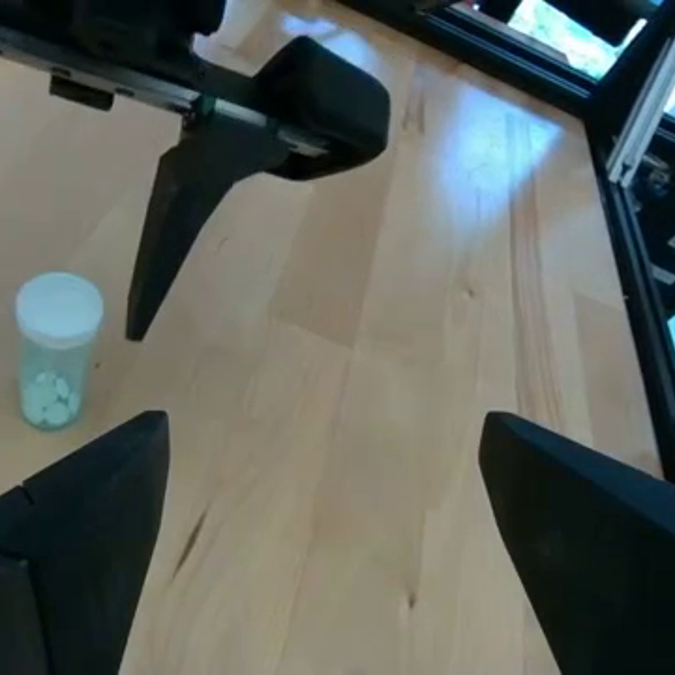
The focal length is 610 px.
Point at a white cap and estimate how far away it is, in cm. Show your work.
Location: (60, 302)
Opposite edges: (15, 310), (102, 310)
Size in pixels = 102 - 15 = 87 px
Actual size ~ 2.5 cm
Depth = focal length * actual size / size in pixels = 610 * 2.5 / 87 = 17.5 cm
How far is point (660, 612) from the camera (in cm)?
6.3
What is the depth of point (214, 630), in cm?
20.3
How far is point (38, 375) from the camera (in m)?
0.201
